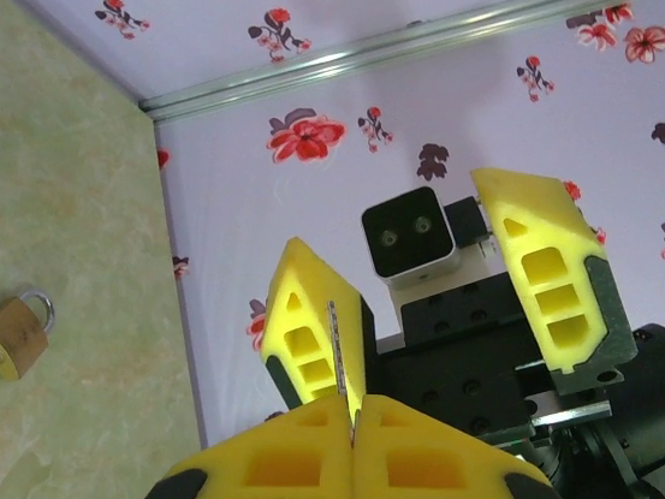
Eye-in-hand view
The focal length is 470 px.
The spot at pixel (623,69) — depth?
It's about 668 millimeters away.
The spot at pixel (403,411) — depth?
It's about 82 millimeters away.
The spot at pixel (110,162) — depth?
It's about 561 millimeters away.
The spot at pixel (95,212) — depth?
It's about 510 millimeters away.
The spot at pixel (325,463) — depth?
It's about 67 millimeters away.
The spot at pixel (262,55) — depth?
It's about 683 millimeters away.
